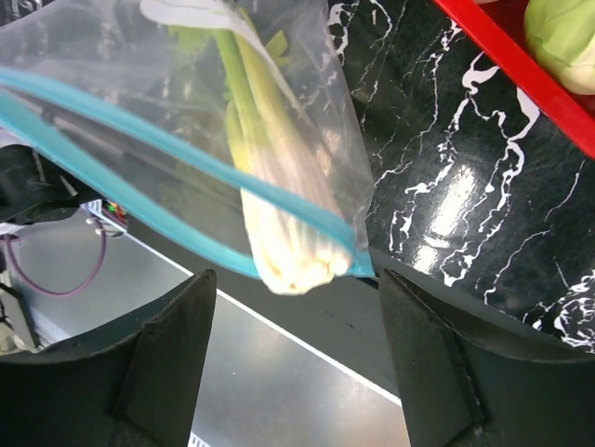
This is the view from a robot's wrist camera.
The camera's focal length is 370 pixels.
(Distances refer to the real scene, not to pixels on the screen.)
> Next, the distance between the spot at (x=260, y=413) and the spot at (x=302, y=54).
Approximately 49.8 centimetres
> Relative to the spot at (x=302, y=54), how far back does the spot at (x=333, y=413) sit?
Approximately 13.9 centimetres
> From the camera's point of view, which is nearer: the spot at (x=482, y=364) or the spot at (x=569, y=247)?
The spot at (x=482, y=364)
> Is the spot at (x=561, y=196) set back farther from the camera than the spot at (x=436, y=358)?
Yes
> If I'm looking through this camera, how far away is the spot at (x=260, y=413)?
Approximately 55.3 centimetres
